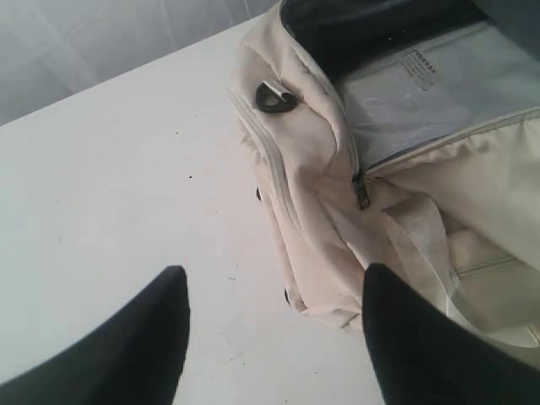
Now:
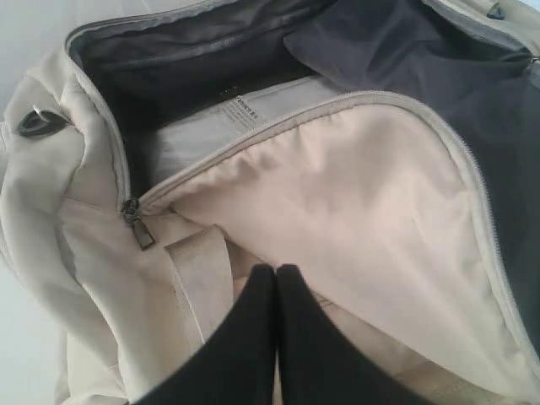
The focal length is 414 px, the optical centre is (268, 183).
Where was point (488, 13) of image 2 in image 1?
out of view
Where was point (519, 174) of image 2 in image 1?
out of view
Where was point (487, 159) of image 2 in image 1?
out of view
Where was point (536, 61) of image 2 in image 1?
out of view
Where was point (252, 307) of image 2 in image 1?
on the gripper
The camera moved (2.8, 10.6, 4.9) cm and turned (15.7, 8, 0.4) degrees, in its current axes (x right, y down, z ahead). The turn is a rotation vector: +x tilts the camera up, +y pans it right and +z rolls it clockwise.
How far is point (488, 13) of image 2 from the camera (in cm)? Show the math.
Same point in image 1: out of view, so can't triangulate
Depth ~ 35.2 cm
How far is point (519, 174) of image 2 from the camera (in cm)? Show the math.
Same point in image 1: out of view, so can't triangulate
Depth ~ 26.2 cm
